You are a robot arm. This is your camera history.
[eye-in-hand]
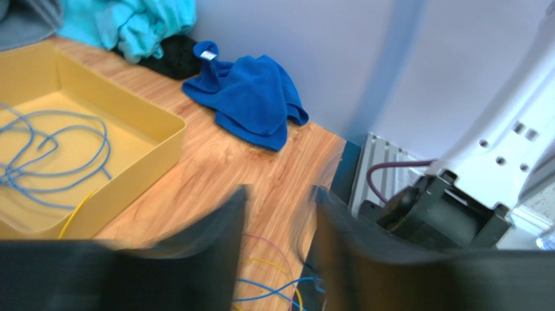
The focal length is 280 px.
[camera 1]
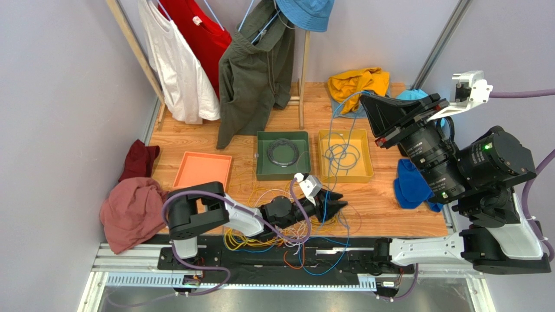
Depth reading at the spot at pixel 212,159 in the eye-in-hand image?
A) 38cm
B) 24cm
A

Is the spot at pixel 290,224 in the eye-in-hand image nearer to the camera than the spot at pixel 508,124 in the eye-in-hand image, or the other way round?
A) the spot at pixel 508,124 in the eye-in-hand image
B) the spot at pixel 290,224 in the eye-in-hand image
A

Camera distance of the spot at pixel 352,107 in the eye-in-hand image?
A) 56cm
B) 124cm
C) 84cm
A

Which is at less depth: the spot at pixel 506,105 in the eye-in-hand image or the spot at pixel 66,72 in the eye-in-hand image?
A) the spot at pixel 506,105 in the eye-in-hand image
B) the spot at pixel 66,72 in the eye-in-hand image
A

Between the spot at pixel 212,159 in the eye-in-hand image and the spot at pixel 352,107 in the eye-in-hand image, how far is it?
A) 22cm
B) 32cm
B

